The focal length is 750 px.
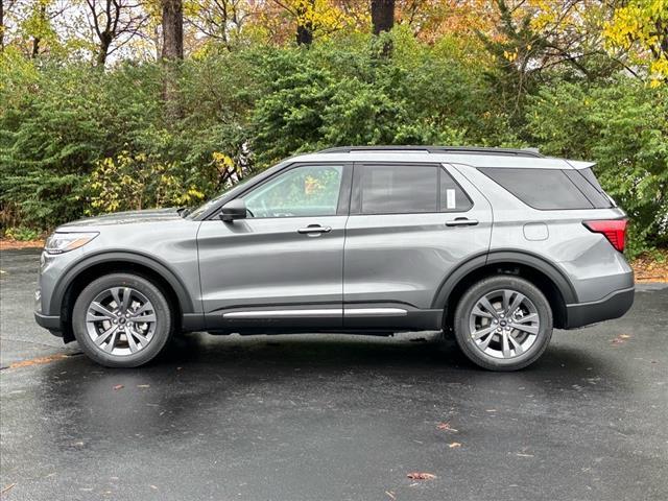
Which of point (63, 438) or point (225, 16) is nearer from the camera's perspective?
point (63, 438)

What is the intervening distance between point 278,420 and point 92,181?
39.8ft

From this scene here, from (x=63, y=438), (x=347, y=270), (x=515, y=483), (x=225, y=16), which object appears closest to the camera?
(x=515, y=483)

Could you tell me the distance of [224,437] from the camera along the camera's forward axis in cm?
462

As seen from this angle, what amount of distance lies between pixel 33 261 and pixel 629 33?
34.1ft

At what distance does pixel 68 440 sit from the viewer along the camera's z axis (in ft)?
15.1

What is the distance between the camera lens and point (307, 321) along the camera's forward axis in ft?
19.8

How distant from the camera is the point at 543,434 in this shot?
4.64 metres

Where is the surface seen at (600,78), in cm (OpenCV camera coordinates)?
(498, -321, 1405)

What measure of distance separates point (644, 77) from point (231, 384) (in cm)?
960

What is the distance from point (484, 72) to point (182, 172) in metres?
6.28

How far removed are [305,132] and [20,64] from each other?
8189 millimetres

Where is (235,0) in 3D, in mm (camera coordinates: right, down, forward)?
(-4918, -12463, 37531)

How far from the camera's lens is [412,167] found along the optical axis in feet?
20.3

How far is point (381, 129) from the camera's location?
12.7 metres

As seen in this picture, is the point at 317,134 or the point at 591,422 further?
the point at 317,134

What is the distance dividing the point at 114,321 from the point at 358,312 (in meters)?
1.99

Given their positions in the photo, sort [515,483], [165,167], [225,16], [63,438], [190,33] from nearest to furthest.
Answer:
[515,483] → [63,438] → [165,167] → [225,16] → [190,33]

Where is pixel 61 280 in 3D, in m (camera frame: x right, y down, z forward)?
(-2.20, 0.24, 6.06)

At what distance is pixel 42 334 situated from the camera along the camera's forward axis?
7.51 metres

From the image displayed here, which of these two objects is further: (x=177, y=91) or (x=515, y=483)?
(x=177, y=91)

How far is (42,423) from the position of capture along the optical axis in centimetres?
493

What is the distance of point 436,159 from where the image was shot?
20.4ft
